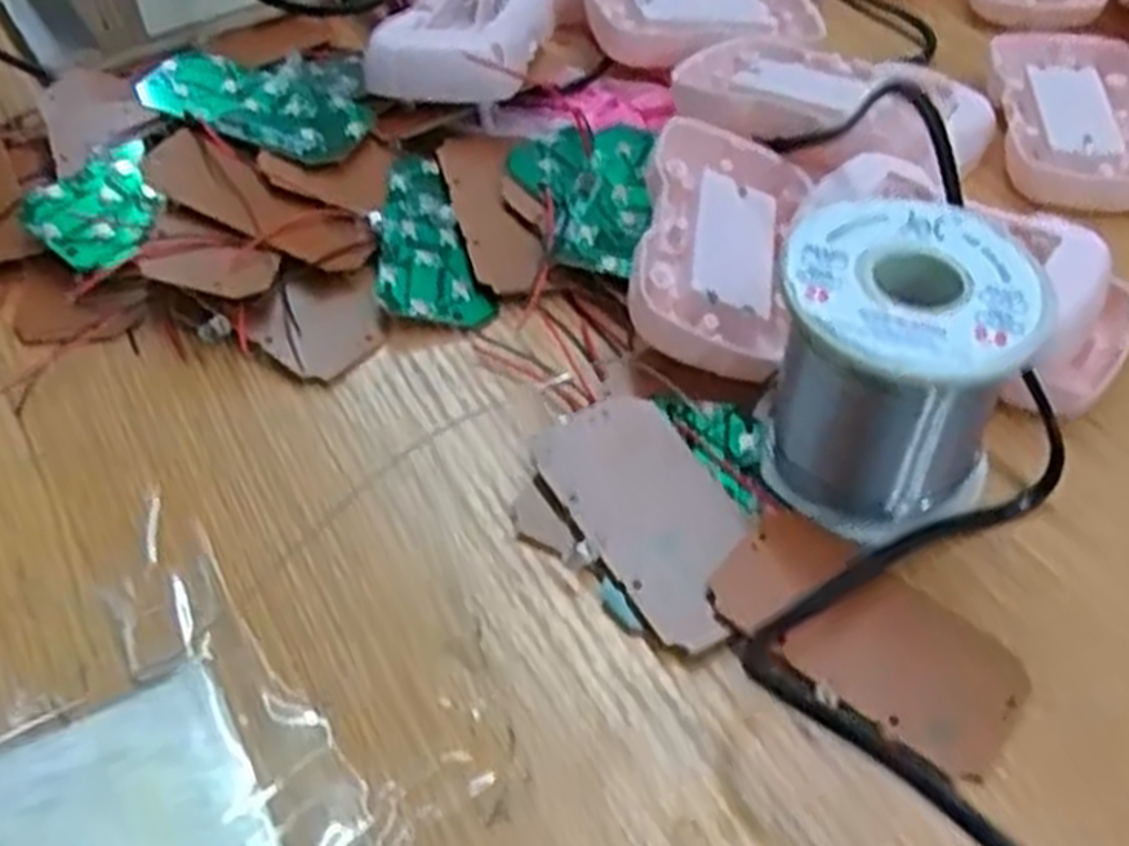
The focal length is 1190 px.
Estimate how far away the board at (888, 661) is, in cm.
27.8
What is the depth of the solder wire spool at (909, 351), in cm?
29.7
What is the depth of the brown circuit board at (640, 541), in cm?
30.3
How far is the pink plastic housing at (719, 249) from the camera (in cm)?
35.7
